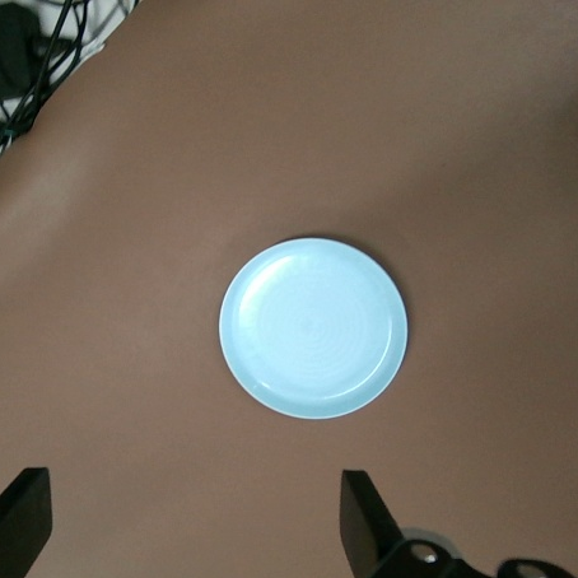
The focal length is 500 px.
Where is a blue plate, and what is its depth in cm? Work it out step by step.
Position in the image: (312, 312)
Edge pixels: (219, 328), (406, 328)
Apparent span = 406 - 219 = 187 px
Actual span ~ 18.4 cm
Depth = focal length * actual span / apparent span = 500 * 18.4 / 187 = 49.2 cm
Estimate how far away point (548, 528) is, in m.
0.494
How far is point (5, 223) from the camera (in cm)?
56.8
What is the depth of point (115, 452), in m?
0.598
